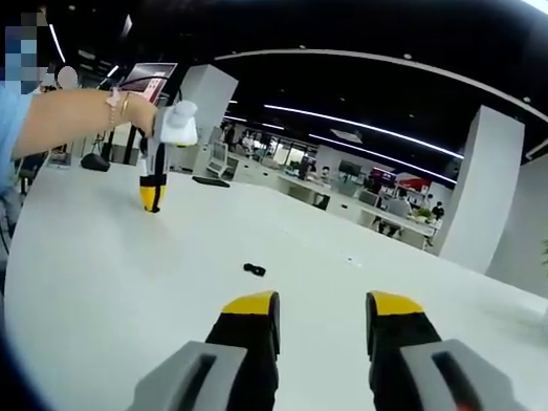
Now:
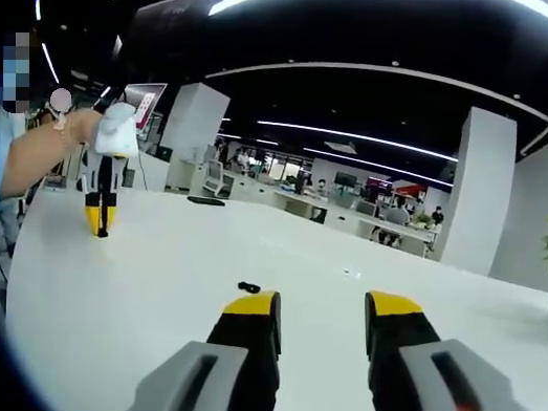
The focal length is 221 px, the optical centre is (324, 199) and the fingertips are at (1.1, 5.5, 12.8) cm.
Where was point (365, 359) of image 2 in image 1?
[365, 358]
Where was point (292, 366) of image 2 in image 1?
[292, 364]
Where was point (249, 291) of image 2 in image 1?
[255, 273]
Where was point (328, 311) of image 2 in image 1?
[330, 300]
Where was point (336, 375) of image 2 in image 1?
[336, 368]
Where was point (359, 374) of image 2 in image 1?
[360, 373]
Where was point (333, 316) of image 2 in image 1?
[335, 305]
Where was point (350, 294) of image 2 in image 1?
[352, 283]
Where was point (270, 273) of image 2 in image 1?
[274, 257]
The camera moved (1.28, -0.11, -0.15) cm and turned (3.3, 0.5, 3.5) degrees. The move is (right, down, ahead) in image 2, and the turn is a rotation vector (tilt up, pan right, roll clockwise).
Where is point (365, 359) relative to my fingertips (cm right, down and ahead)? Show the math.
In image 1: (365, 358)
Lens distortion: too large to triangulate
Estimated depth: about 19.1 cm
Right of the camera: about 4.4 cm
Down from the camera: about 17.4 cm
Offset = (right, down, depth) - fingertips = (4.4, 17.4, 19.1) - (1.1, 5.5, 12.8) = (3.3, 11.9, 6.3) cm
Would closing now pinch that exact spot? no
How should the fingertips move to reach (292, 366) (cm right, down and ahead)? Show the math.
In image 1: (292, 364)
Lens distortion: too large to triangulate
Estimated depth: about 15.8 cm
Right of the camera: about -2.9 cm
Down from the camera: about 15.4 cm
Offset = (right, down, depth) - fingertips = (-2.9, 15.4, 15.8) - (1.1, 5.5, 12.8) = (-4.0, 9.9, 3.0) cm
Would closing now pinch that exact spot? no
